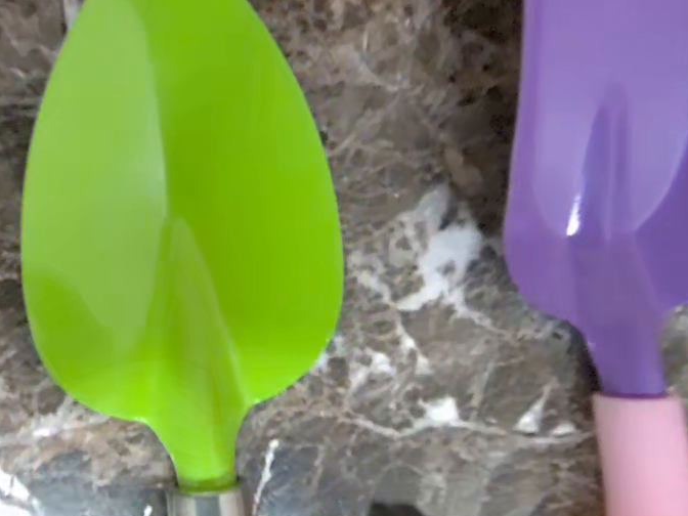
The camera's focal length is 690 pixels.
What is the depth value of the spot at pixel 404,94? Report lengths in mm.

176mm

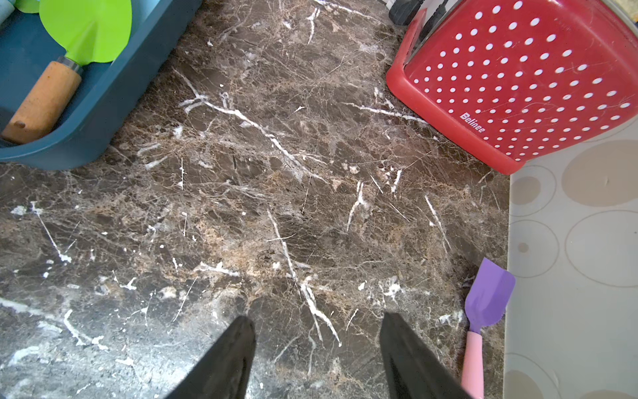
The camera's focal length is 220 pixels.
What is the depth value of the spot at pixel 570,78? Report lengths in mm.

247mm

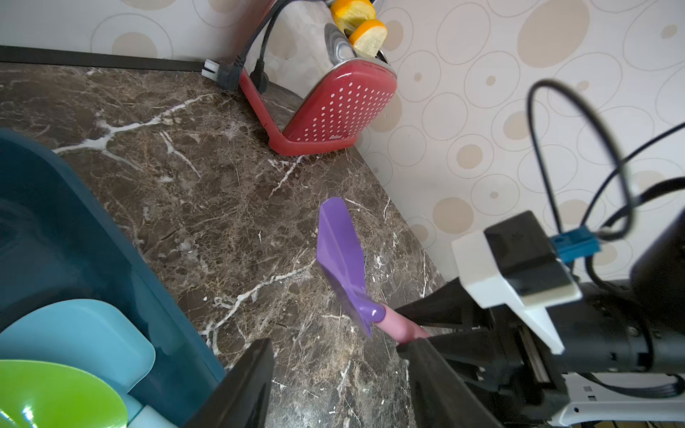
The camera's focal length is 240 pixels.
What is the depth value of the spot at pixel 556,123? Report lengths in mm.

510mm

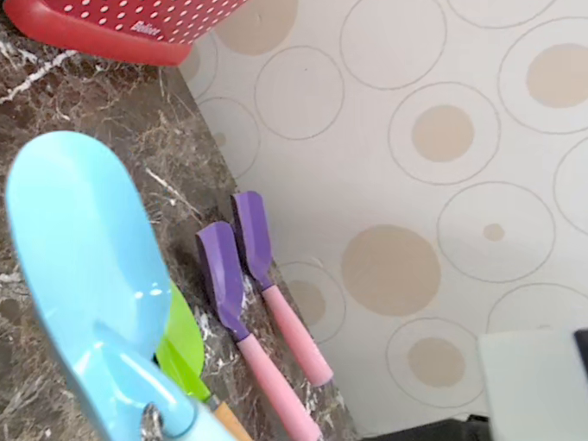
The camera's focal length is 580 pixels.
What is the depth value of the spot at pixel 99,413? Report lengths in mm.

157mm

